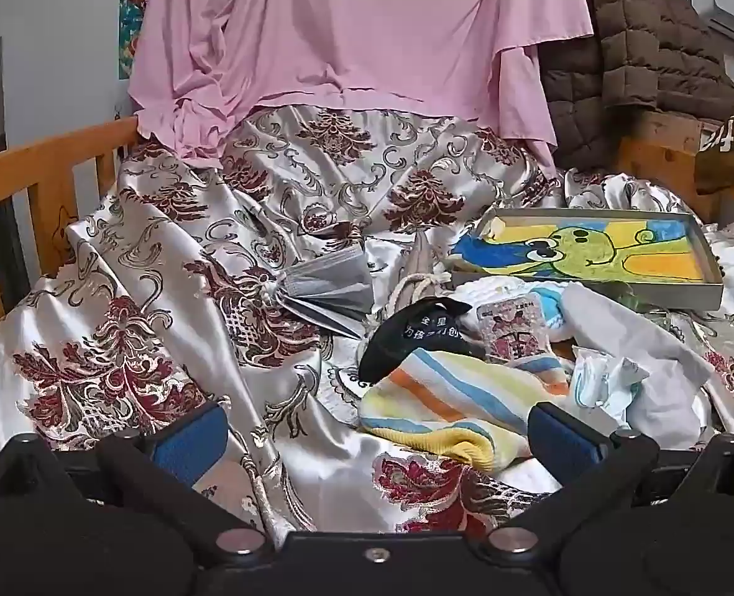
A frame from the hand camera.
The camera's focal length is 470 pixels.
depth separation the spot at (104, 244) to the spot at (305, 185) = 271 millimeters
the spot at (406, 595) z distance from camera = 50 millimeters
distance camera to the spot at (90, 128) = 664 millimeters
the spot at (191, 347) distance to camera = 327 millimeters
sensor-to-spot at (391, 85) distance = 1149 millimeters
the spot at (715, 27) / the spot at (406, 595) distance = 2135 millimeters
